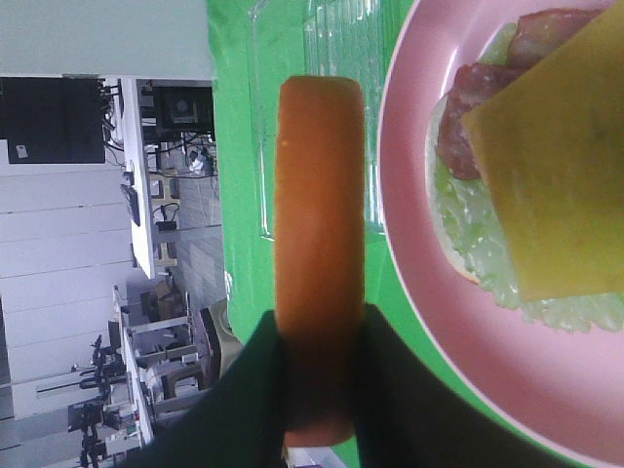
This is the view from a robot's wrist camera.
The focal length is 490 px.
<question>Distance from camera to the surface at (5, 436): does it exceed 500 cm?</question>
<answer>no</answer>
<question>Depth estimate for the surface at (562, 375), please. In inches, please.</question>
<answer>7.8 in</answer>
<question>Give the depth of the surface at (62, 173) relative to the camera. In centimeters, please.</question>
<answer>365.5 cm</answer>
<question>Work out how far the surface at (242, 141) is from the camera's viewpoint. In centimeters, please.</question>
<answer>58.2 cm</answer>
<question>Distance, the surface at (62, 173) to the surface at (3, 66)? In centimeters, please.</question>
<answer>341.7 cm</answer>
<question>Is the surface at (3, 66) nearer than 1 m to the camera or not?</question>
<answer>yes</answer>
